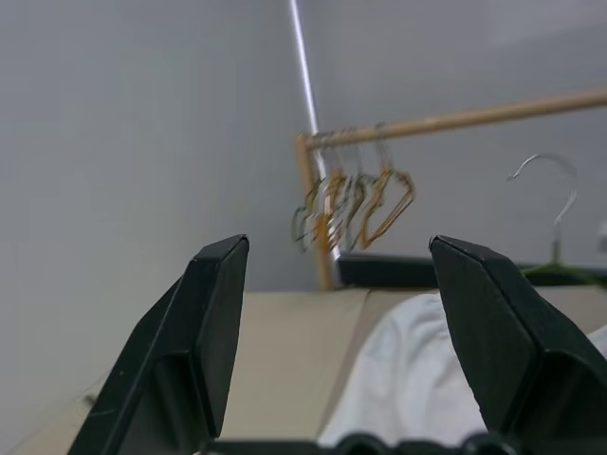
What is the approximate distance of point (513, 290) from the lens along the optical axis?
71 mm

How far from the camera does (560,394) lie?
0.202ft

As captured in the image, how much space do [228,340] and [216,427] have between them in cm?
1.6

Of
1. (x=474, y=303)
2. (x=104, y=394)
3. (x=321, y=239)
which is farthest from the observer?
(x=321, y=239)

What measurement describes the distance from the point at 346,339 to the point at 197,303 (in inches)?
24.24

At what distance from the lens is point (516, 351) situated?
0.214 ft

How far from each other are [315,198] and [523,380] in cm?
68.1

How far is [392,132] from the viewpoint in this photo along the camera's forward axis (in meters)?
0.695

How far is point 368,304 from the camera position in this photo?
29.93 inches

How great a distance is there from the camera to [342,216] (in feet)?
2.381

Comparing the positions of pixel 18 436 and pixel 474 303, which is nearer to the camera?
pixel 474 303

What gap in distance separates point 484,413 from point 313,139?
27.63 inches

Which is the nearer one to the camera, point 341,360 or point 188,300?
point 188,300

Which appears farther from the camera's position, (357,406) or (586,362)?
(357,406)

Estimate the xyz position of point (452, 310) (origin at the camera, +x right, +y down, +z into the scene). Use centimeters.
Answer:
(3.7, 2.0, 9.2)

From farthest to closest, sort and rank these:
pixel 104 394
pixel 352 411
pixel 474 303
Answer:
pixel 352 411, pixel 474 303, pixel 104 394

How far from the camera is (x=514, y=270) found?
77mm

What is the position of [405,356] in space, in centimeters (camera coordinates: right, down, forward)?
(15.7, 19.6, 57.0)

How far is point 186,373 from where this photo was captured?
63 millimetres

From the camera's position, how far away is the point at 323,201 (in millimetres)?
727

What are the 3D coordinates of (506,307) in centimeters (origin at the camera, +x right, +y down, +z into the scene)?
(3.7, 1.4, 6.8)

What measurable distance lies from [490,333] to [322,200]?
0.660 metres
